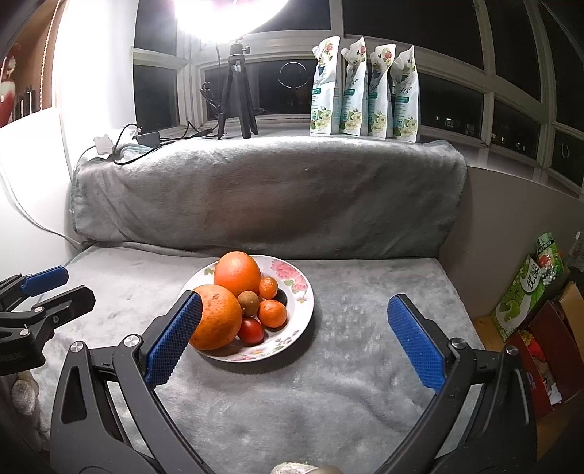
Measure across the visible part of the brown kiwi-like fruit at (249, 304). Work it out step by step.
True span ≈ 3.1 cm
Opposite edges: (244, 291), (255, 316)
Span in the image = √((255 - 244)² + (316 - 291)²) = 27 px
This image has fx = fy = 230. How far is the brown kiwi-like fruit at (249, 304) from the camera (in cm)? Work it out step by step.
Depth = focal length · true span / span in the image = 230 · 3.1 / 27 = 26.4 cm
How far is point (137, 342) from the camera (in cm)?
6.2
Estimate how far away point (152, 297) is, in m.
0.300
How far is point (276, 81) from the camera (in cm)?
92.1
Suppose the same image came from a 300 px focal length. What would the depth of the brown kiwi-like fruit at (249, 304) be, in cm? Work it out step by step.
Depth = focal length · true span / span in the image = 300 · 3.1 / 27 = 34.4 cm
